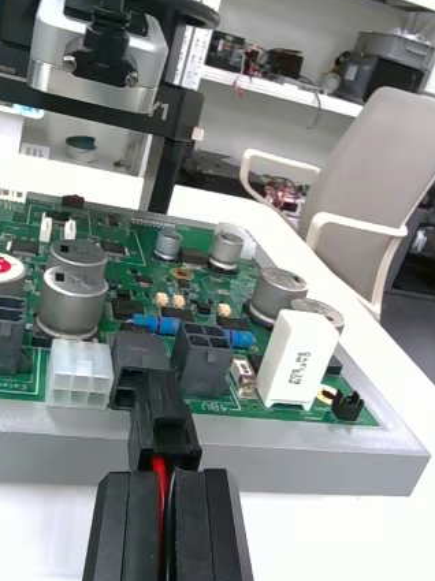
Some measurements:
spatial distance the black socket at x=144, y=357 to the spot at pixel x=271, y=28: 286.6 cm
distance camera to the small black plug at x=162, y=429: 11.3 cm
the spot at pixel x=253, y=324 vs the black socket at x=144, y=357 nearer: The black socket at x=144, y=357
